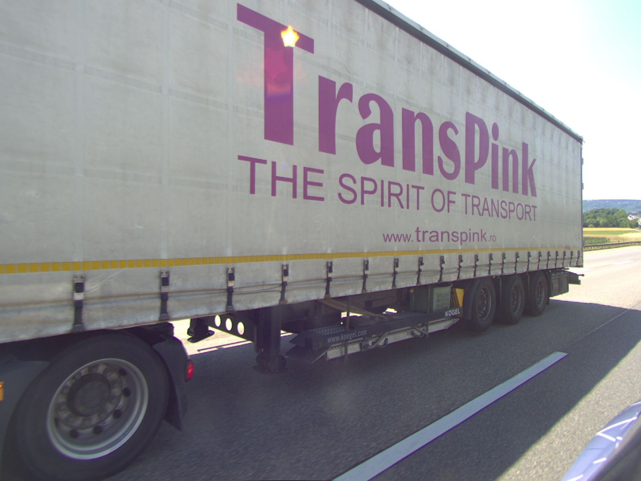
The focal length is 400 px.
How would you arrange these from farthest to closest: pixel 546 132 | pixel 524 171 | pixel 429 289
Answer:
pixel 546 132, pixel 524 171, pixel 429 289

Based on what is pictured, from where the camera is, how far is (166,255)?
8.53 feet

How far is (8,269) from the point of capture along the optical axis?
202 cm

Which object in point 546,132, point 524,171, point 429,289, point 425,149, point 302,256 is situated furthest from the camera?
point 546,132

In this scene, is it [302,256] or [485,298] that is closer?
[302,256]

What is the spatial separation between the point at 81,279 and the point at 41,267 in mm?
225

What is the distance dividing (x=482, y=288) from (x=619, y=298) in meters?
6.48

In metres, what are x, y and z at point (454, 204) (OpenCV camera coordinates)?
(1.83, -0.48, 5.64)

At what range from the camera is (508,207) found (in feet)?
22.9

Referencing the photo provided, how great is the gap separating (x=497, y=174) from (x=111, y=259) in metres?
6.10

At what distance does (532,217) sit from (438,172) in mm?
3421

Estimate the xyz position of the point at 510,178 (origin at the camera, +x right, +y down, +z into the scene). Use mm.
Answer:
(3238, -1019, 7092)

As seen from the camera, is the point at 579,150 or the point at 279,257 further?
the point at 579,150

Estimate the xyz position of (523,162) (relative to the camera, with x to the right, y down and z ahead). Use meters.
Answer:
(3.63, -1.35, 7.42)

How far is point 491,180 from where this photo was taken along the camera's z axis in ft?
21.4

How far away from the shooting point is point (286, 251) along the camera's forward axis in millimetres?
3427

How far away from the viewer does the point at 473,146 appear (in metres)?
6.09

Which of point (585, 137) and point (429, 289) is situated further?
point (585, 137)

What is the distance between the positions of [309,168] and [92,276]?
204 centimetres

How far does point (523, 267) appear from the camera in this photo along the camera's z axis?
7505 mm

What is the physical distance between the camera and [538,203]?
795 centimetres

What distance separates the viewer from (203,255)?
2.84 m

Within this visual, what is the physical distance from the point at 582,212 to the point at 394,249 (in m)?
7.92
